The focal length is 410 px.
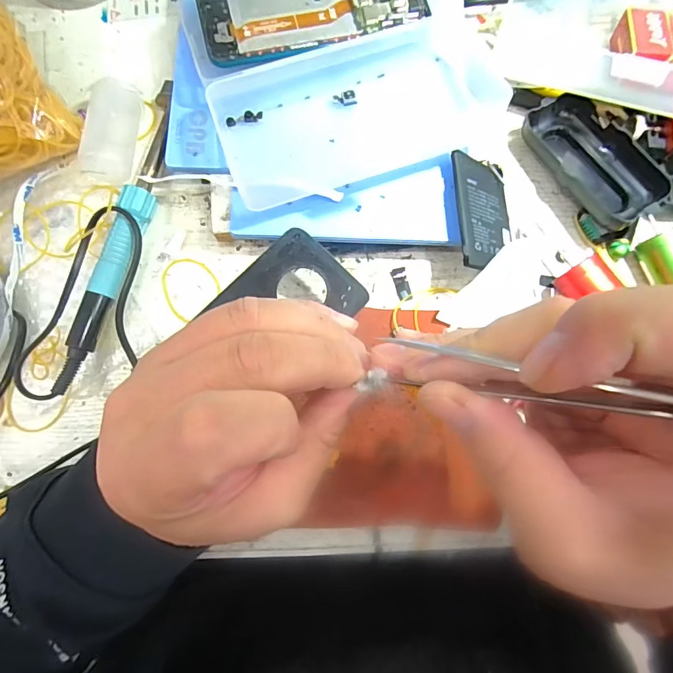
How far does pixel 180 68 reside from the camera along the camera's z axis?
0.309 meters

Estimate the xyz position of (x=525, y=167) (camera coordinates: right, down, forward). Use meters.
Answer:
(0.150, -0.134, 0.325)

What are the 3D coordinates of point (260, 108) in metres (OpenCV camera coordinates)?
(-0.055, -0.166, 0.298)

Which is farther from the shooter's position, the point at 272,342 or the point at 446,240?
the point at 446,240

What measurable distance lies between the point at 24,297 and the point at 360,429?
0.859 ft

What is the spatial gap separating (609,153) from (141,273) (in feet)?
1.192

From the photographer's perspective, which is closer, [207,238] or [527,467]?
[527,467]

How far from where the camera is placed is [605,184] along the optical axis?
311mm

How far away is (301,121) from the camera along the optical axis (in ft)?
0.974

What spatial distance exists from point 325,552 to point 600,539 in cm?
20.1

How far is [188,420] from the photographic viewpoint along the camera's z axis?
4.23 inches

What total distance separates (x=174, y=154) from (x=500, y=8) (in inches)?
11.67

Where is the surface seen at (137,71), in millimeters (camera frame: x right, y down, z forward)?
(-162, -217, 335)

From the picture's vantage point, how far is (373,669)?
24.2 centimetres

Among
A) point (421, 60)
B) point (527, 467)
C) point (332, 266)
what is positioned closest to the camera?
point (527, 467)

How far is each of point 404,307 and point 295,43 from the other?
0.200m

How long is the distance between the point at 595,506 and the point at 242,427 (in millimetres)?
105

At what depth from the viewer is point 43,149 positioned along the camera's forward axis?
0.295 meters

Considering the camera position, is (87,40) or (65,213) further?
(87,40)

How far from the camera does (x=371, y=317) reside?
0.299 m

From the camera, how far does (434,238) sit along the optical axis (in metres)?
0.290

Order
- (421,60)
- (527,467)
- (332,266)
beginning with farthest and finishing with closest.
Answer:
(421,60)
(332,266)
(527,467)

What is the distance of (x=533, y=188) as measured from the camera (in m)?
0.322
